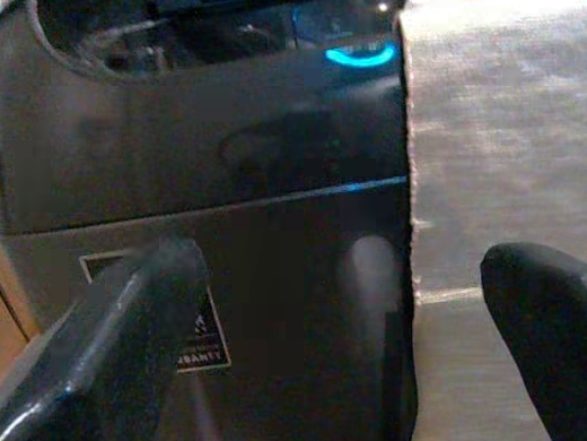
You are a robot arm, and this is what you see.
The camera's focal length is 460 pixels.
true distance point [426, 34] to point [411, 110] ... 2.9 centimeters
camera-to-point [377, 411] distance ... 23.9 centimeters
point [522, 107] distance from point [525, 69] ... 1.4 centimeters
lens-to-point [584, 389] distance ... 6.8 centimeters
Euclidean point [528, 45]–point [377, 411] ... 18.6 centimeters
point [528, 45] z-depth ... 17.1 centimeters
